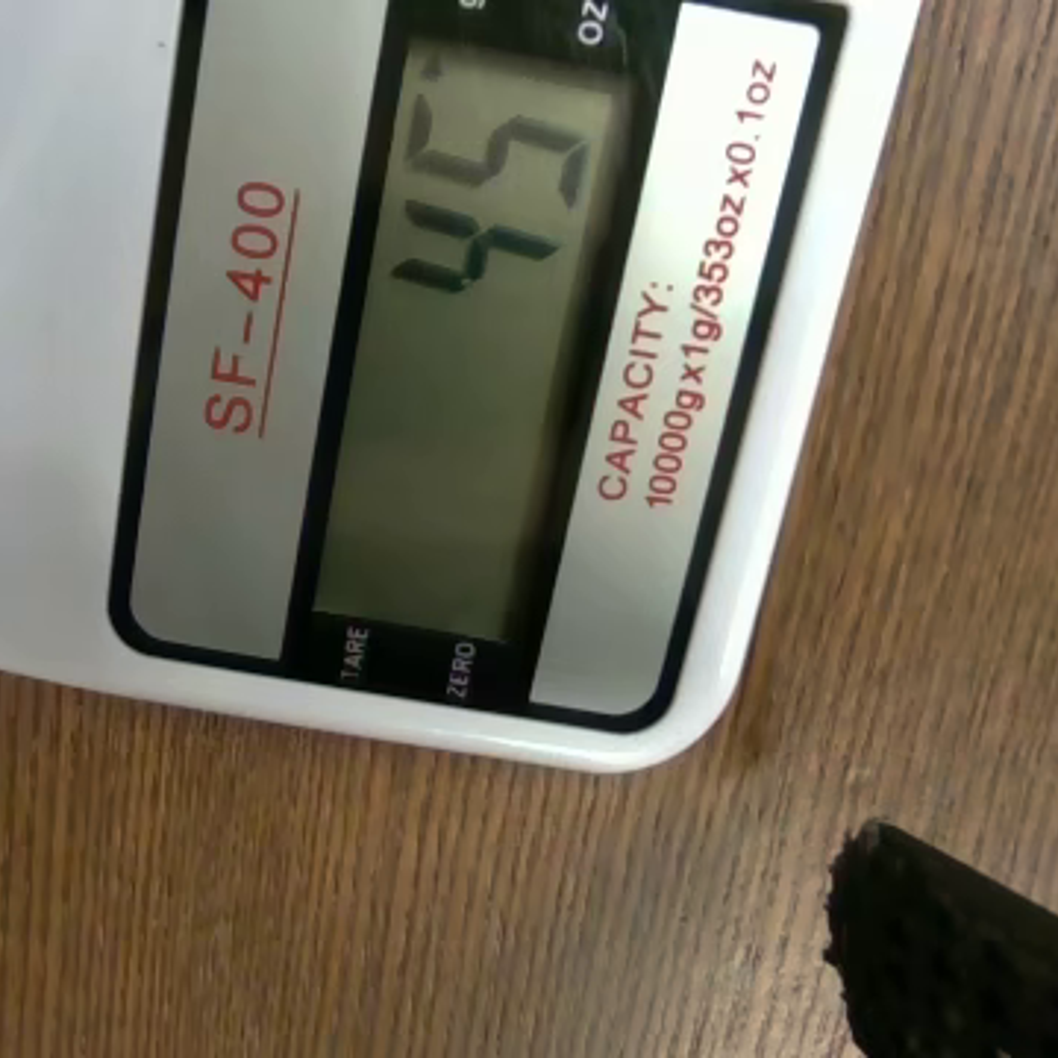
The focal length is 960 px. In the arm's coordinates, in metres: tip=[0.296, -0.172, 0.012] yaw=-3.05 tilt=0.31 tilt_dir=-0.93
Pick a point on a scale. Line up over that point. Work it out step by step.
Scale: pixel (221, 377)
Going straight down, the gripper lands at: (426, 775)
Offset right in the image ≈ -0.017 m
Offset up in the image ≈ 0.049 m
Image right, in the arm's axes = (cos(yaw), sin(yaw)) = (cos(-3.05), sin(-3.05)) = (-0.996, -0.091)
Image up, in the arm's axes = (-sin(yaw), cos(yaw)) = (0.091, -0.996)
Move = offset right × image right + offset up × image up = -0.017 × (-0.996, -0.091) + 0.049 × (0.091, -0.996) = (0.021, -0.047) m
Target = tip + move = (0.296, -0.172) + (0.021, -0.047) = (0.317, -0.219) m
Length of the move = √(0.021² + (-0.047)²) = 0.051 m
Lined up to begin with (within 0.02 m)? 0.051 ≥ 0.02, so no
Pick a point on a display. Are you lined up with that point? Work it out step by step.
Display: pixel (509, 121)
Going straight down, the gripper lands at: (426, 775)
Offset right in the image ≈ 0.009 m
Offset up in the image ≈ 0.072 m
Image right, in the arm's axes = (cos(yaw), sin(yaw)) = (cos(-3.05), sin(-3.05)) = (-0.996, -0.091)
Image up, in the arm's axes = (-sin(yaw), cos(yaw)) = (0.091, -0.996)
Move = offset right × image right + offset up × image up = 0.009 × (-0.996, -0.091) + 0.072 × (0.091, -0.996) = (-0.002, -0.073) m
Target = tip + move = (0.296, -0.172) + (-0.002, -0.073) = (0.294, -0.245) m
Length of the move = √((-0.002)² + (-0.073)²) = 0.073 m
Lined up (within 0.02 m)? 0.073 ≥ 0.02, so no
